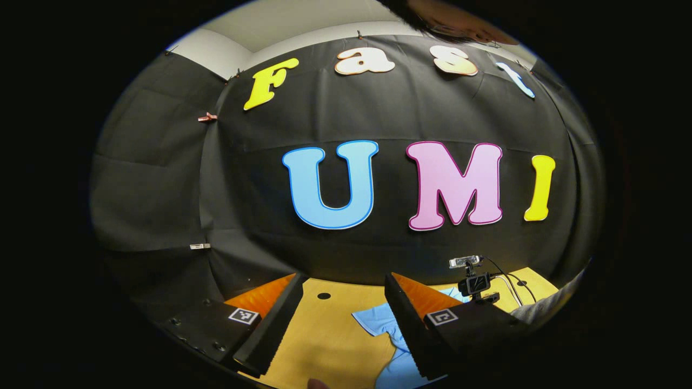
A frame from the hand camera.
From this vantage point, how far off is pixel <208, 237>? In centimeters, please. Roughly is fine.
60 centimeters

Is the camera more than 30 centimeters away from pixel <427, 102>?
yes

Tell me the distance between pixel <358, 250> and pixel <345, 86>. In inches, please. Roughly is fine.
26 inches

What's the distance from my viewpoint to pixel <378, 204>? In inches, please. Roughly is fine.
20 inches

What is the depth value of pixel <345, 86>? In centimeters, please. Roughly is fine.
50 centimeters

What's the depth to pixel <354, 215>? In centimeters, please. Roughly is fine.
54 centimeters

